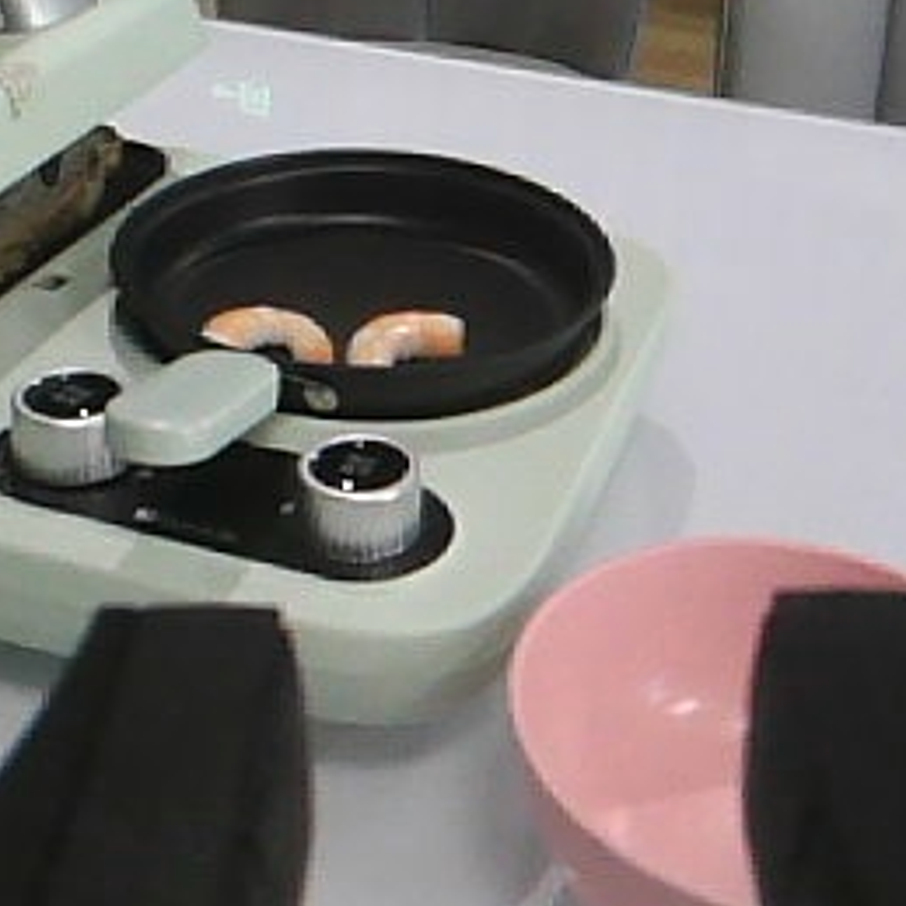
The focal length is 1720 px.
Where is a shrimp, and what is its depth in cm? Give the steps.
Location: (299, 327)
Edge pixels: (210, 317), (330, 343)
Span in pixels = sqrt((330 - 210)^2 + (343 - 317)^2) = 123 px
Real span ≈ 3.8 cm
Distance from the camera = focal length * real span / span in pixels = 1720 * 3.8 / 123 = 53.1 cm
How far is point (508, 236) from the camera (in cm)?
61.4
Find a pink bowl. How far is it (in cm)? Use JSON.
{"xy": [631, 662], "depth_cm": 43.6}
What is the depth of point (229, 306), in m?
0.563
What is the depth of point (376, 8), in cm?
187.2
